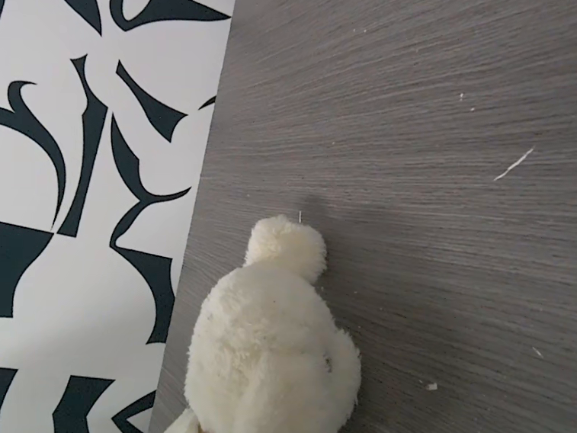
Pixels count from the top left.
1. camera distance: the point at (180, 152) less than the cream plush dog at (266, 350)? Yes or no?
no
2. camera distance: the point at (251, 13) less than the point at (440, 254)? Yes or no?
no
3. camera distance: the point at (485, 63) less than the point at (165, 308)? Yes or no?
yes
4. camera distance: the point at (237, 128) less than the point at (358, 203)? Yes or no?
no
